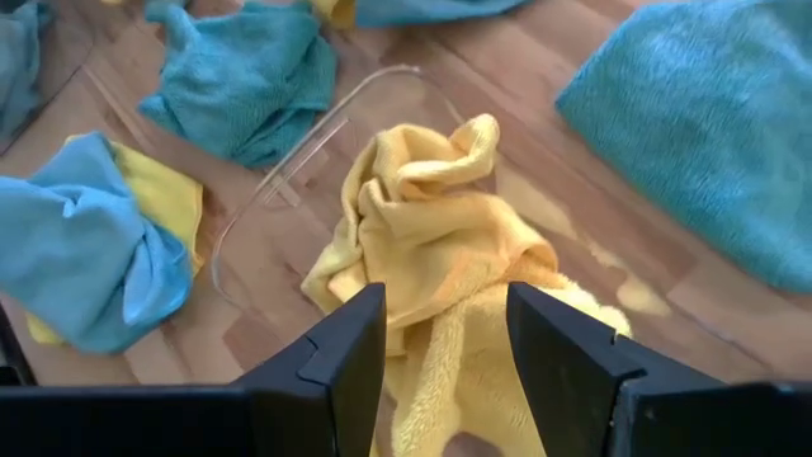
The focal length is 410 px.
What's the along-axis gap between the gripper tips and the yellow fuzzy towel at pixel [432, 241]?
about 143 mm
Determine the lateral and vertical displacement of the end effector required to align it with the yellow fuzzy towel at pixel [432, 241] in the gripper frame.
1 mm right, then 42 mm down
